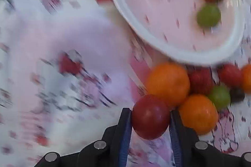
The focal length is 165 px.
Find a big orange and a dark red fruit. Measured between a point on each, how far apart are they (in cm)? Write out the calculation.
Big orange: at (167, 83), depth ≈ 14.9 cm
Dark red fruit: at (150, 116), depth ≈ 10.8 cm
Gap in the image plane ≈ 2.5 cm
Depth gap = 14.9 - 10.8 = 4.1 cm
Straight-line distance = sqrt(gap in the image plane^2 + depth gap^2) = sqrt(2.5^2 + 4.1^2) = 4.8 cm
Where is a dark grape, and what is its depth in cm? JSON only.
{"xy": [237, 94], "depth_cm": 18.7}
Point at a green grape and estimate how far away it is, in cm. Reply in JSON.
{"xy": [220, 97], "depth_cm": 17.4}
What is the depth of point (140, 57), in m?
0.17
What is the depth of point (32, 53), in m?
0.12
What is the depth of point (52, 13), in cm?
13.3
